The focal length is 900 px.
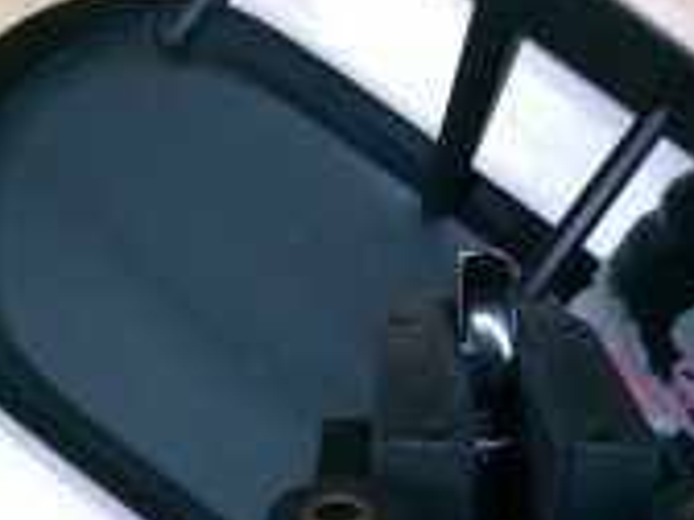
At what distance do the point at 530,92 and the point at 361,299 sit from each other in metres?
0.098

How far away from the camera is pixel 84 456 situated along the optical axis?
310 millimetres

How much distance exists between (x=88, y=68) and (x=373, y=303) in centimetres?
13.1

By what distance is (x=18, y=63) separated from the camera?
1.061 ft

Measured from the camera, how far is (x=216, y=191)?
1.063 ft

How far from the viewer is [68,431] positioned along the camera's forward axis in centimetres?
31.3

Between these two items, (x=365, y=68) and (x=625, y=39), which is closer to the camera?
(x=625, y=39)

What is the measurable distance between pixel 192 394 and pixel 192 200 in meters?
0.068

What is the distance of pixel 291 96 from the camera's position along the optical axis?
328 millimetres

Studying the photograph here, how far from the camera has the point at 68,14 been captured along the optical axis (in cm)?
31.2

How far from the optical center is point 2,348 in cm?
32.0

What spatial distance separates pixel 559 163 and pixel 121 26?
16.3cm

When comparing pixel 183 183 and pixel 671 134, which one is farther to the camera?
pixel 183 183

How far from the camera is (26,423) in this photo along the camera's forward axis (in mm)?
311

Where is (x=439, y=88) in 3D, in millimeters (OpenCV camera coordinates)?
(34, -62, 332)

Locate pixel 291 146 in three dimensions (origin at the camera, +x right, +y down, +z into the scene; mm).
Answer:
(-19, -40, 326)

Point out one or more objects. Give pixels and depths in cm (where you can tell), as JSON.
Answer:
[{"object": "black oval tray", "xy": [130, 241], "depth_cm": 32.3}, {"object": "thin metal ring", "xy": [481, 307]}]
